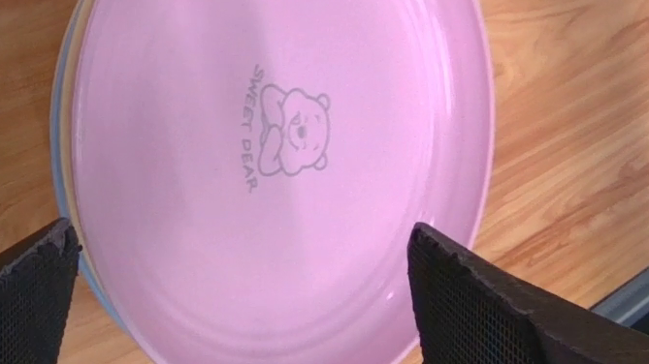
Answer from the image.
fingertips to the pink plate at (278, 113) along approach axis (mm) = 83
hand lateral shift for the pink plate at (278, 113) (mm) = right by 13
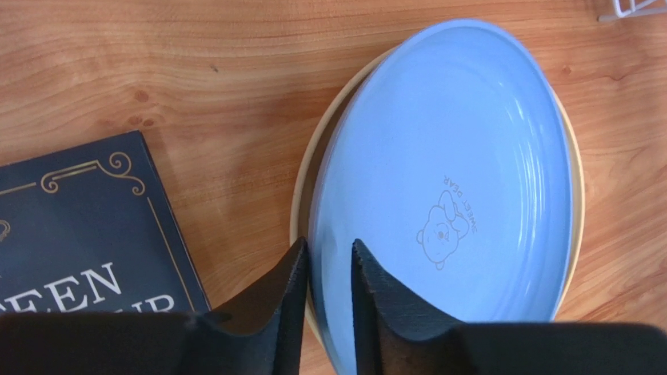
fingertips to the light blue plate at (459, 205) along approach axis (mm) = 49
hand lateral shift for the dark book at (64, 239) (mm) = left by 97
